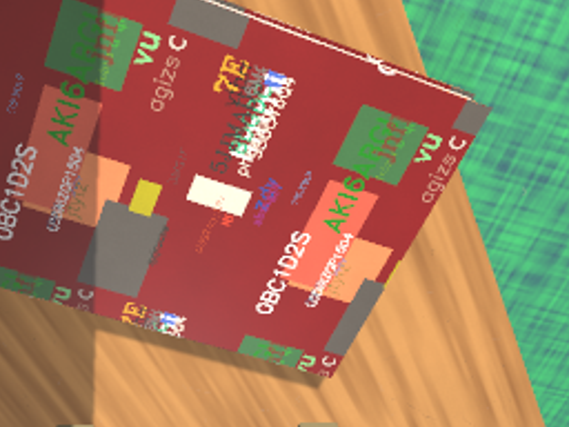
[request] How far away does the point at (x=374, y=216) sit from the point where this was shot (cm)? Roughly is fine.
[reply] 24
[request] How far away does the book @ (x=156, y=150) sit from the point where this was shot (cm)? Roughly is fine.
[reply] 21
[request] How far away does the point at (x=112, y=250) sit from the point where this was shot (cm)? Roughly is fine.
[reply] 23
[request] How far away does the point at (x=350, y=245) sit from the point where this was shot (cm)? Roughly is fine.
[reply] 24
[request] How far away does the point at (x=92, y=274) sit from the point where this was shot (cm)? Roughly is fine.
[reply] 23
